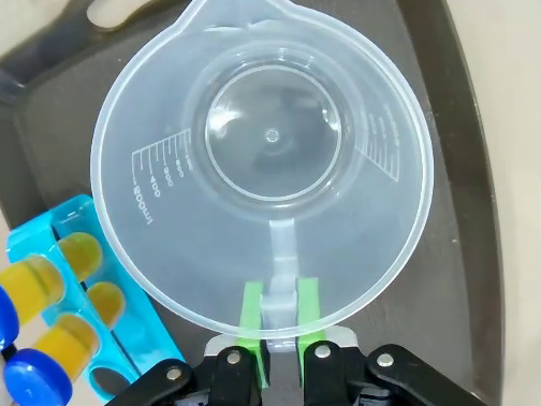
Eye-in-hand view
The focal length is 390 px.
Where in the image do you see the dark tray, and how far from the camera (in inches)?
column 455, row 259, 9.4 inches

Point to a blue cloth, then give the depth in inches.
not found

How far would I have to move to get from the spot at column 232, row 120 to the spot at column 522, row 112 in a straight line? Answer in inches.
7.4

The spot at column 306, row 88 is less than 10 inches from camera, true?
yes

